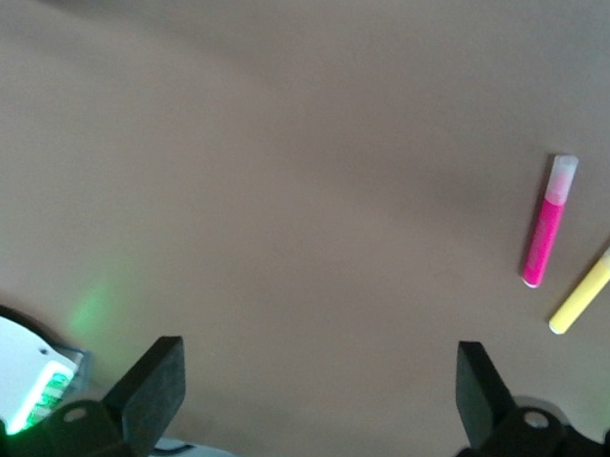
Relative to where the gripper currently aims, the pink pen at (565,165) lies 160 mm to the right and 68 mm up.
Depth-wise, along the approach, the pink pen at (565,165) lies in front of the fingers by 163 mm.
